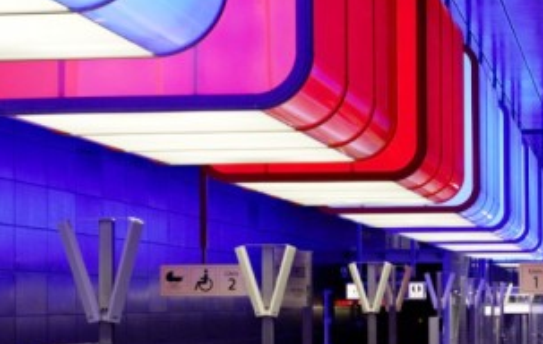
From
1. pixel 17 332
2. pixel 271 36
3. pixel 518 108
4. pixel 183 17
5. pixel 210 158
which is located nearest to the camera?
pixel 183 17

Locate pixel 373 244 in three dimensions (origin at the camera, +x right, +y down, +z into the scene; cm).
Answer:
(355, 252, 6209)

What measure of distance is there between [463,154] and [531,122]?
22.7 m

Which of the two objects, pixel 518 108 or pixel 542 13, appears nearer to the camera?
pixel 542 13

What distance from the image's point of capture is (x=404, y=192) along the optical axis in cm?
2050

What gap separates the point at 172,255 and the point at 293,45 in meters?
24.2

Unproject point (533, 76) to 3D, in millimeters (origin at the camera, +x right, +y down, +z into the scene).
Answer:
(5245, -1921, 35960)

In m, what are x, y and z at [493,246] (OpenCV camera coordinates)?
(4.84, 1.62, 38.93)

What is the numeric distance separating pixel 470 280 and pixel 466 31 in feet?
31.4

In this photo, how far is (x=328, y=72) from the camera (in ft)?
40.7

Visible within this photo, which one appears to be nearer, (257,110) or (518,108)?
(257,110)

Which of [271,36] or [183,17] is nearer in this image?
[183,17]

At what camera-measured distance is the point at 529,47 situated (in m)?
31.9

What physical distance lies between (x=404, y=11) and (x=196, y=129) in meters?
5.30

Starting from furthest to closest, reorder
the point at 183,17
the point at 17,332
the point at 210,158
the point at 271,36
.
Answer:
1. the point at 17,332
2. the point at 210,158
3. the point at 271,36
4. the point at 183,17

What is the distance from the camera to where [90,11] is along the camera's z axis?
7823mm

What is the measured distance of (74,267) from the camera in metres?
10.5

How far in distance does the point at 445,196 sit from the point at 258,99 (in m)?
10.7

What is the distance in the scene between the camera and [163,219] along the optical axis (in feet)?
114

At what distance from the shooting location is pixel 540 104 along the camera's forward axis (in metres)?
41.0

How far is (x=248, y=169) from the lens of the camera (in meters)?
17.7

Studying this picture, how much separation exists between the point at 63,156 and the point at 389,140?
42.7 ft

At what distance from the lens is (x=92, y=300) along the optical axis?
34.8 feet
